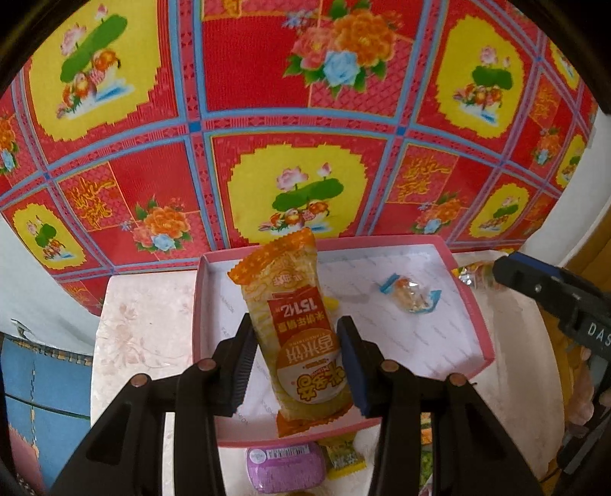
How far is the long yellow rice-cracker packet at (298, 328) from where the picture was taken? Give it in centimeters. The camera is 10.7 centimeters from the long yellow rice-cracker packet at (298, 328).
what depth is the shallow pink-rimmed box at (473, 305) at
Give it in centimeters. Depth: 20.3 centimeters.
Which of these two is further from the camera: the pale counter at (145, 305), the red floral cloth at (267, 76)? The more distant is the pale counter.
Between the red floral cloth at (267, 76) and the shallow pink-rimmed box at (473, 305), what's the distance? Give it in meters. Best guess: 0.286 meters.
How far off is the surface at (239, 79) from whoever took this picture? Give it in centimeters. About 10.5 centimeters.
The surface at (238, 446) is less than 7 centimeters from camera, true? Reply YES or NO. NO
